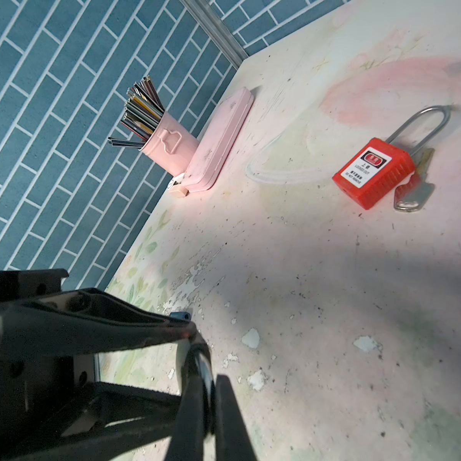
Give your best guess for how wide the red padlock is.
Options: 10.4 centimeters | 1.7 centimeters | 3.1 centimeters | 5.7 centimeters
3.1 centimeters
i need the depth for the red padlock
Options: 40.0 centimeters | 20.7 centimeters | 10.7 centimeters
20.7 centimeters
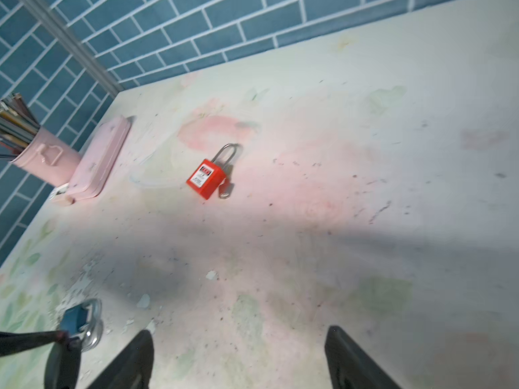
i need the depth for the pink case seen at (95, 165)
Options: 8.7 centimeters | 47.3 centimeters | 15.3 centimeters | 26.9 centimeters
47.3 centimeters
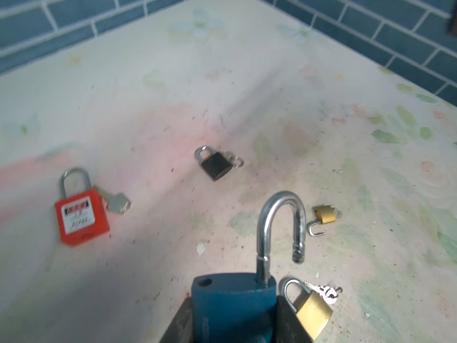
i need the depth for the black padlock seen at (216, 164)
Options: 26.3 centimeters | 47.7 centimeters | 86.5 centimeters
26.3 centimeters
